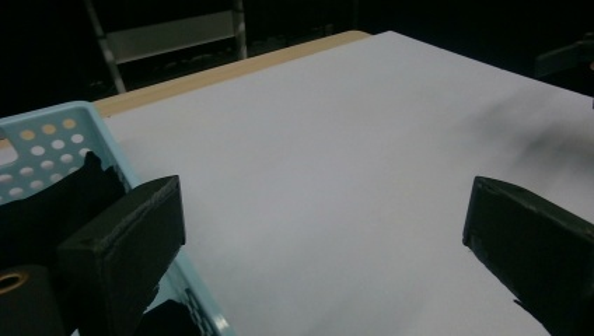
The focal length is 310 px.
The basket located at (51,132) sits 26.1 centimetres from the camera.
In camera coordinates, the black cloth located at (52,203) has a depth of 23.0 centimetres.
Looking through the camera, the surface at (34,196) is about 22.9 centimetres away.
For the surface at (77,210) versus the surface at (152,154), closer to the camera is the surface at (77,210).
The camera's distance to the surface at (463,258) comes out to 26.3 centimetres.
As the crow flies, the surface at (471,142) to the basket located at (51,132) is 45.8 centimetres.
